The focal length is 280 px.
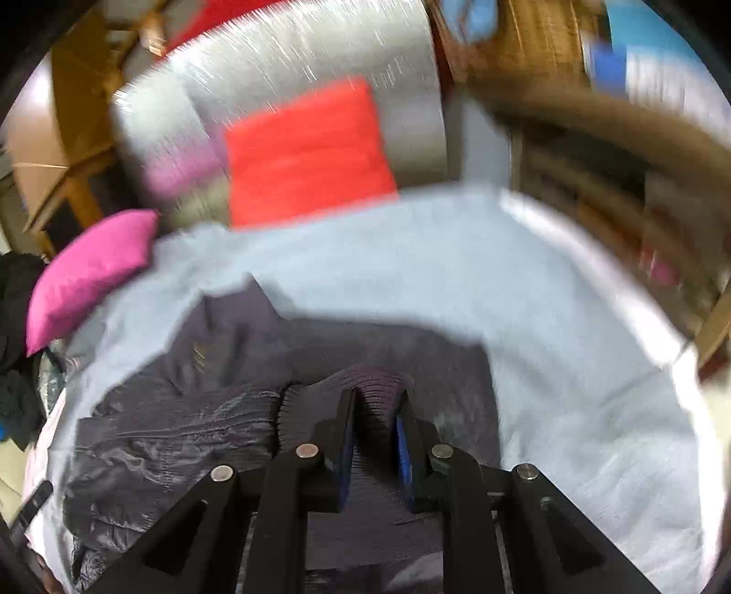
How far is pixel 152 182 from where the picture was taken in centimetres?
62.5

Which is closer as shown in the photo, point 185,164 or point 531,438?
point 531,438

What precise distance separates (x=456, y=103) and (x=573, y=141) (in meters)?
0.348

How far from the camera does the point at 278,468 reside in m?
0.065

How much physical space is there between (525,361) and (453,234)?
222 millimetres

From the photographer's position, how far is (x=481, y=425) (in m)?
0.149

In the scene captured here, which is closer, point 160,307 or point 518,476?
point 518,476

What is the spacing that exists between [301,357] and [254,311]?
0.097 metres

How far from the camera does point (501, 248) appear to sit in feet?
1.091

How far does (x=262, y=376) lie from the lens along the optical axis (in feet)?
0.761

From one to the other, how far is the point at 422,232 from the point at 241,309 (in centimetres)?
26.8

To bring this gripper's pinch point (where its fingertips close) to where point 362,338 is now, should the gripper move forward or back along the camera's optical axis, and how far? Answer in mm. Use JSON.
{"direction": "forward", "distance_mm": 112}

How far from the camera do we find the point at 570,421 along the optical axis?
16.8cm

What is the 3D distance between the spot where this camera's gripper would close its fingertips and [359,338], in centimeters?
11.5

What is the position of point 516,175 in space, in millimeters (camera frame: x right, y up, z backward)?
(460, 460, -708)

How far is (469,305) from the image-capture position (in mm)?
273

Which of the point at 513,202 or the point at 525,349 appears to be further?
the point at 513,202

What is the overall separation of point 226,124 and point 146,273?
48.2 cm

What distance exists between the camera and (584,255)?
0.968 feet

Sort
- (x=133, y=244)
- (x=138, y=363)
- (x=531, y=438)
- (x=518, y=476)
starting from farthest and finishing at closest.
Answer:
1. (x=133, y=244)
2. (x=138, y=363)
3. (x=531, y=438)
4. (x=518, y=476)

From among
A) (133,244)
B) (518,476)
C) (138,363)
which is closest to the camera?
(518,476)

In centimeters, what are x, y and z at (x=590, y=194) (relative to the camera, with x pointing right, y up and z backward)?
(53.3, 30.6, -46.7)

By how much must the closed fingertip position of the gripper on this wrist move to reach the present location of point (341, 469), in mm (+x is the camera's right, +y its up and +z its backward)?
(-9, -5, 59)

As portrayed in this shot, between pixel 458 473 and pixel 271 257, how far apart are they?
431 millimetres

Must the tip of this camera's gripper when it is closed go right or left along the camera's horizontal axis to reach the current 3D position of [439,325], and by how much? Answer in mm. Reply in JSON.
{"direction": "right", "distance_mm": 65}

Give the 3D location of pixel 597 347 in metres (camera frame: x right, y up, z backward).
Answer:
(0.219, -0.025, -0.204)

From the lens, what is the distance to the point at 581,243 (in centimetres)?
31.2
